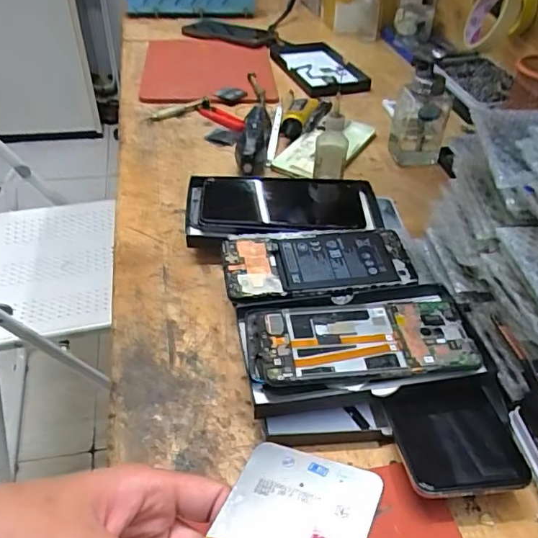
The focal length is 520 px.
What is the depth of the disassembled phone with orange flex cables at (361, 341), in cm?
39.0
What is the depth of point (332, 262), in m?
0.447
